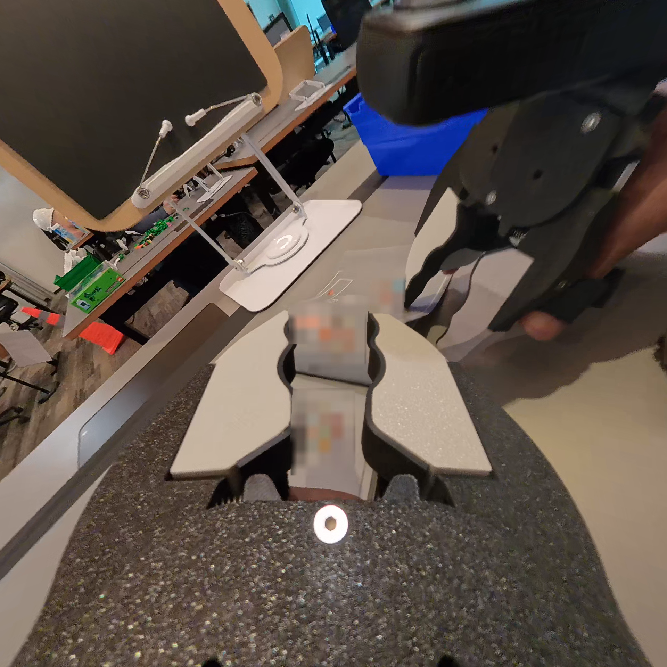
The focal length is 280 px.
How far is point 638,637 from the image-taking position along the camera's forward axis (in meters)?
0.105

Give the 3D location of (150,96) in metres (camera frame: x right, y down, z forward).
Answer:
(-0.211, -0.273, 0.322)

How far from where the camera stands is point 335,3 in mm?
2202

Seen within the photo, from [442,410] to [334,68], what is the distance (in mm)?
2575

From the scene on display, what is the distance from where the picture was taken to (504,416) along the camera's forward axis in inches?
2.93

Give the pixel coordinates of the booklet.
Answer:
(328,364)

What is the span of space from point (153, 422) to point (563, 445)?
0.615 feet

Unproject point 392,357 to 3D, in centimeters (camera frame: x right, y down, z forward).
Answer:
(2.0, 0.8, 9.5)

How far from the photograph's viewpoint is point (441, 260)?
0.646ft

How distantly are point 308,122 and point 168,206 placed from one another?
1.020m

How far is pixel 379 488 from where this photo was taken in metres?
0.174

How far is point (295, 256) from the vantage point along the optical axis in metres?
0.399

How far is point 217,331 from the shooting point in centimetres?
38.3

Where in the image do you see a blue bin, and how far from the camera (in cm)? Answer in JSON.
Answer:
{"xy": [408, 144], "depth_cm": 35.2}

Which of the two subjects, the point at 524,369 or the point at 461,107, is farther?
the point at 524,369

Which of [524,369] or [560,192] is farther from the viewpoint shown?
[524,369]

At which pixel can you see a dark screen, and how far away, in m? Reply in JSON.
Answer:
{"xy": [126, 90], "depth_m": 0.312}

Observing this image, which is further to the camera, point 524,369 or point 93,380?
point 93,380

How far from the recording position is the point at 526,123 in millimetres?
124

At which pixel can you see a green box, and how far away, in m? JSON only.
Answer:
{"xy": [93, 285], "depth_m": 1.248}

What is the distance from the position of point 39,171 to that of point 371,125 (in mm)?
377
